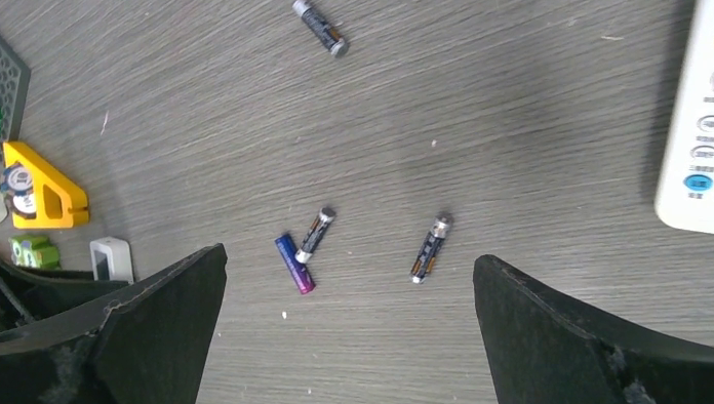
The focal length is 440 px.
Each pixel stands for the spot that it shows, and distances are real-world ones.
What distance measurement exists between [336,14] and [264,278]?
19.2 cm

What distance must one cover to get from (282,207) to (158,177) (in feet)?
0.440

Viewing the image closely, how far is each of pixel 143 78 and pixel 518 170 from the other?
30.1cm

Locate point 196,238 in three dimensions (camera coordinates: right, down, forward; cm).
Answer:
(-13.3, 3.0, 36.6)

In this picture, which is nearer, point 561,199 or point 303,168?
point 561,199

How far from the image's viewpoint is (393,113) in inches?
10.13

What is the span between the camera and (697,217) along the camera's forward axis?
17.8 centimetres

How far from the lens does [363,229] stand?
283 millimetres

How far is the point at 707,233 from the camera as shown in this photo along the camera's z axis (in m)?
0.194

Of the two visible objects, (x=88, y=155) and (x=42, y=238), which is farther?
(x=42, y=238)

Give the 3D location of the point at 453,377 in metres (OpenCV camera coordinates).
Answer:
(0.060, 0.109, 0.271)

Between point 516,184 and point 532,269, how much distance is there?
0.046 m

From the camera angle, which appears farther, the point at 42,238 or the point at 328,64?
the point at 42,238

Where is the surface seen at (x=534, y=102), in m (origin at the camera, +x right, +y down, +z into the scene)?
(0.088, -0.049, 0.219)

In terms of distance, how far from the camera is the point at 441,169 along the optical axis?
9.83 inches

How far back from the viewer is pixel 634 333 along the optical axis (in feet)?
0.263

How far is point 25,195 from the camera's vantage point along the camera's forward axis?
45.7 centimetres

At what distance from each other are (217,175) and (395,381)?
19.8cm

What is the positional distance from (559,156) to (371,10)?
13.0 centimetres

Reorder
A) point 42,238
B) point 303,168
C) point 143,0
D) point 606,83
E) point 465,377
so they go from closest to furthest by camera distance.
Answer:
point 606,83 → point 465,377 → point 303,168 → point 143,0 → point 42,238

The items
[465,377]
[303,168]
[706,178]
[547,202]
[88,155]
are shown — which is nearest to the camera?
[706,178]

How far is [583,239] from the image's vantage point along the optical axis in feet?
0.721

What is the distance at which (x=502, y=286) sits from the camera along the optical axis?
0.120 metres
